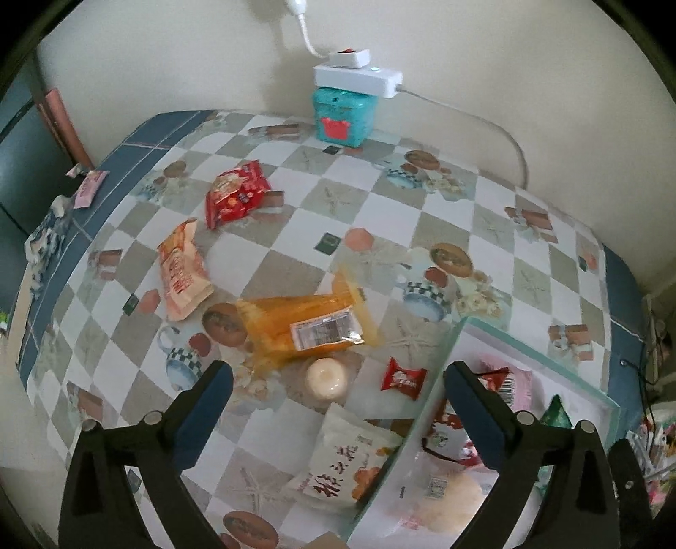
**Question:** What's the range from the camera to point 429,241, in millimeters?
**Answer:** The depth is 272 mm.

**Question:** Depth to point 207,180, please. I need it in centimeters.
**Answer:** It's about 31.5 cm away.

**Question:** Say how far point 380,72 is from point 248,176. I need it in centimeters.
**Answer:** Just about 21.6 cm.

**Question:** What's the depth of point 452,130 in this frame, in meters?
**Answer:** Close to 0.312 m.

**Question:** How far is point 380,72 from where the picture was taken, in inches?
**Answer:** Maybe 9.4 in.

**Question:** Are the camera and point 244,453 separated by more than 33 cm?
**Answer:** no

